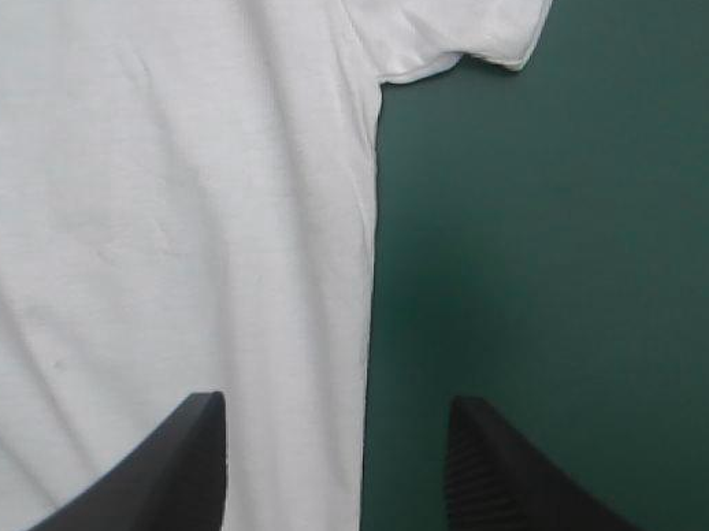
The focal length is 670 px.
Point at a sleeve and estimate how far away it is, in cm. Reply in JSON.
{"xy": [416, 17], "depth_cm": 26.9}
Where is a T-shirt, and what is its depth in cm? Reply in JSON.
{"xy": [133, 152], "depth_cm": 28.3}
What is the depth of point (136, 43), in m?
0.284
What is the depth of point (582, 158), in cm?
26.8
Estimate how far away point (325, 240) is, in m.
0.268
